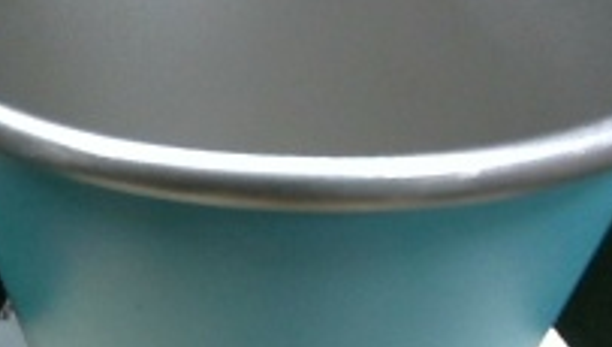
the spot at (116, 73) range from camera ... 11 cm
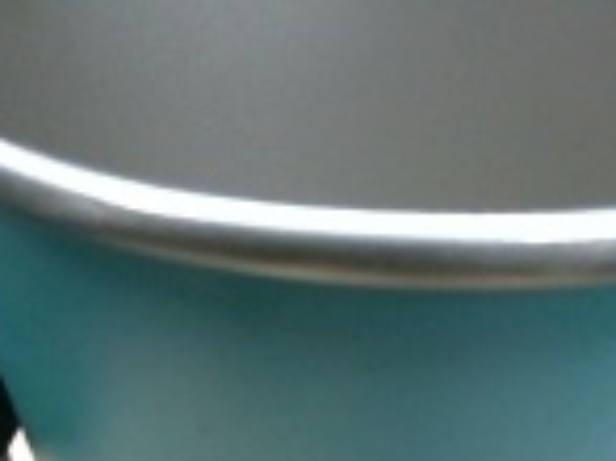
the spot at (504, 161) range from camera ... 12 cm
